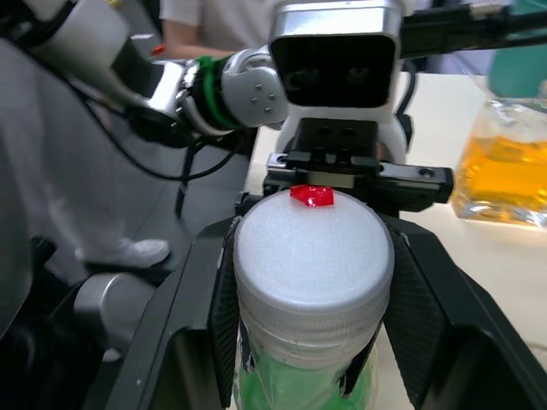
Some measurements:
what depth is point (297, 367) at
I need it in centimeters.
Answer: 8.2 cm
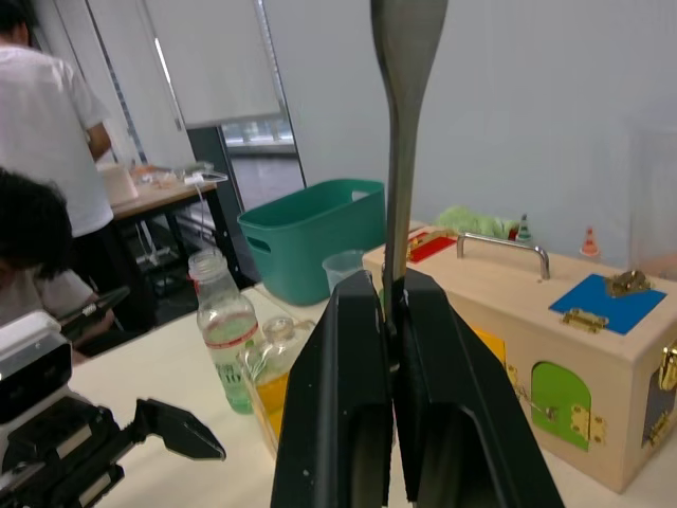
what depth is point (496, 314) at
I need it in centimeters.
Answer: 36.3 cm
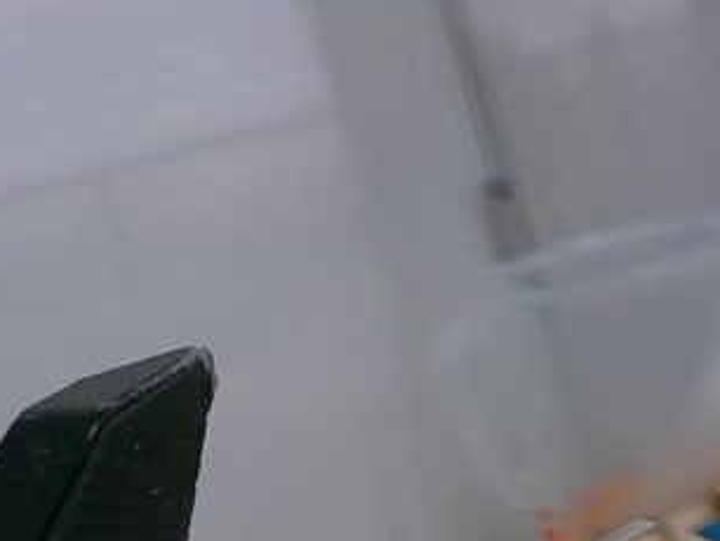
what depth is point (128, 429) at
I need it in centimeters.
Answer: 8.0 cm
